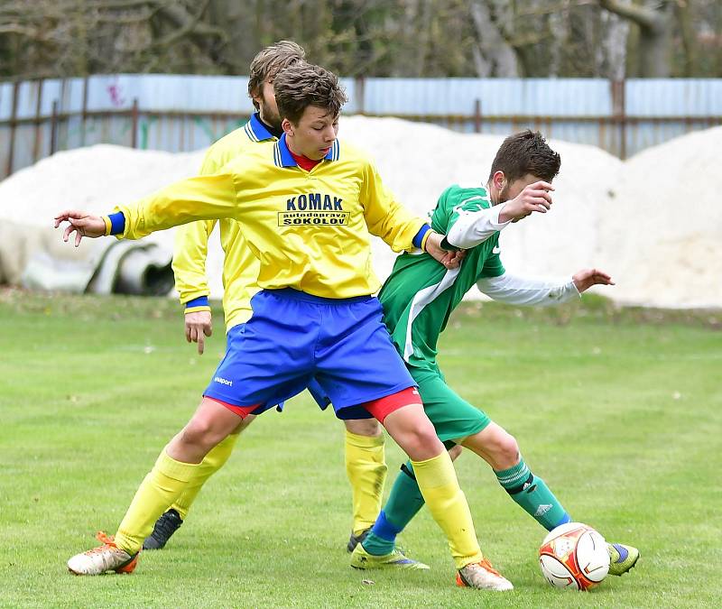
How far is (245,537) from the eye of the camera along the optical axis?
13.1m

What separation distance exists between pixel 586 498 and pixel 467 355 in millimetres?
17039

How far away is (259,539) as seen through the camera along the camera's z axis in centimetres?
1304

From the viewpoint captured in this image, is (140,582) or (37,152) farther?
(37,152)

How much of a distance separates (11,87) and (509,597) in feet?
169

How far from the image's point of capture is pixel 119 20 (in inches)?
2306

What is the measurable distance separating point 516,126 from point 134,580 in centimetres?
4612

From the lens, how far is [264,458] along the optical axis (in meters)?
18.1

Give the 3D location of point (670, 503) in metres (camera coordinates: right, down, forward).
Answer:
(1.73, 1.12, 15.29)

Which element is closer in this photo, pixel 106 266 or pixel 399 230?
pixel 399 230

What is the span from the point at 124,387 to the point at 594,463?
7.89 meters

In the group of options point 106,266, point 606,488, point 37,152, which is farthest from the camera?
point 37,152

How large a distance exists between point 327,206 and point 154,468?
129 centimetres

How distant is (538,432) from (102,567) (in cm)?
1047

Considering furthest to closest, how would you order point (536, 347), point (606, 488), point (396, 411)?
point (536, 347) → point (606, 488) → point (396, 411)

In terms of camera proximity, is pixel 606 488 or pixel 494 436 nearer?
pixel 494 436

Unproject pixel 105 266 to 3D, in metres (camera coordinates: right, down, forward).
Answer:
(-4.38, -0.65, 46.78)

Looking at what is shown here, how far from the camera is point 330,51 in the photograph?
71.4 metres

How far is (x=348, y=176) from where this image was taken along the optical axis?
10.9 m

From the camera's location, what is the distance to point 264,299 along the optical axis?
35.8 ft

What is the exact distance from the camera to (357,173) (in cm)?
1100

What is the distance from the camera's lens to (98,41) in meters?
74.4

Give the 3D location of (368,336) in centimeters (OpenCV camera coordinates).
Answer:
(3, 13, 1077)
